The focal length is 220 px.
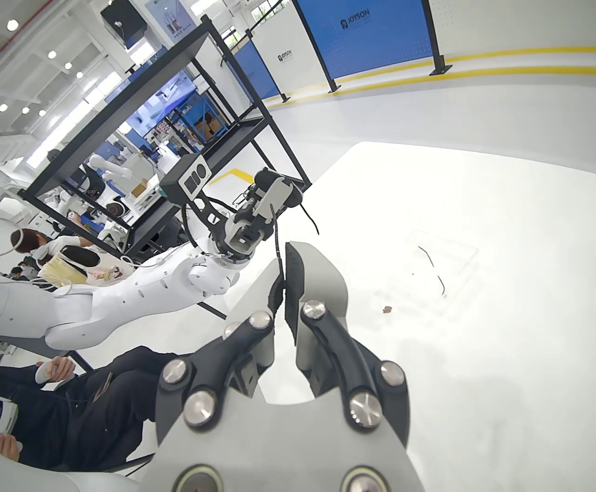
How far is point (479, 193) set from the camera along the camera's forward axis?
371 millimetres

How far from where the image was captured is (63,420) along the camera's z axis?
69.2cm

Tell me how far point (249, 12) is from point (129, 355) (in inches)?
204.97

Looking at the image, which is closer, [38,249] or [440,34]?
[38,249]

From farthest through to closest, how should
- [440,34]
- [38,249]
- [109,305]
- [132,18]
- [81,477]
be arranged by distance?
[132,18]
[440,34]
[38,249]
[109,305]
[81,477]

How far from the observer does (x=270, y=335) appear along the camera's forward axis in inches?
3.27

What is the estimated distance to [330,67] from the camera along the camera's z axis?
2887mm

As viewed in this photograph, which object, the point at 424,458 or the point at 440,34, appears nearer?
the point at 424,458

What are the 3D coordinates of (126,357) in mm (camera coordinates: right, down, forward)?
(-619, 409, 840)

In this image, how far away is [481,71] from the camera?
1598 millimetres

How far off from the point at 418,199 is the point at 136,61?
4.973 m

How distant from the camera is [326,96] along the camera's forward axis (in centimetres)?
322.0

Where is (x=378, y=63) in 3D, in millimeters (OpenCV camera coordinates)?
(963, -2058, 2394)

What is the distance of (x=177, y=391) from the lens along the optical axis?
0.065 m

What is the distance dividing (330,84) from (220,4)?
8.450 ft

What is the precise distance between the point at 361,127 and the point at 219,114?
2338mm

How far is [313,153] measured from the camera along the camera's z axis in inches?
91.55
